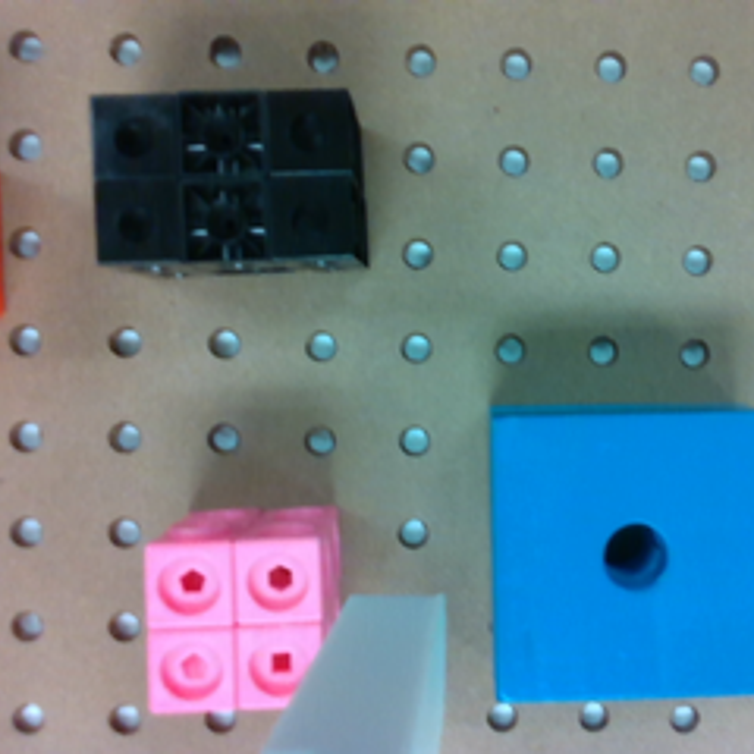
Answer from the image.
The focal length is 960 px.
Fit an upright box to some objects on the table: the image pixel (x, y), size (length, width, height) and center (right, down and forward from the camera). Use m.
- pink plastic cube block: [287, 563], [0.023, 0.021, 0.039], [-0.020, 0.045, 0.244] m

